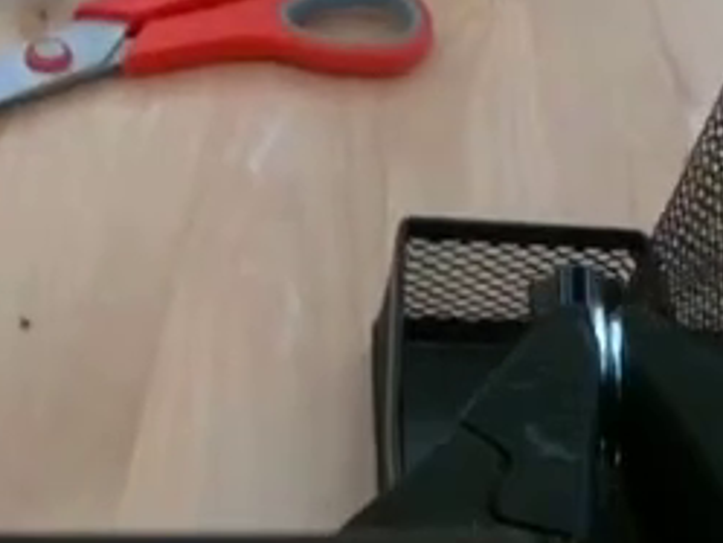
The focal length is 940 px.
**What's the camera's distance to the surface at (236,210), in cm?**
23.0 centimeters

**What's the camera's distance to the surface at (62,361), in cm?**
19.9 centimeters

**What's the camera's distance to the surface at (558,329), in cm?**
9.5 centimeters

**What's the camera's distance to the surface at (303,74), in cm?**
26.7 centimeters

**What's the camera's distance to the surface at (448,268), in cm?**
18.6 centimeters

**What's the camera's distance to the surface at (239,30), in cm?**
26.1 centimeters

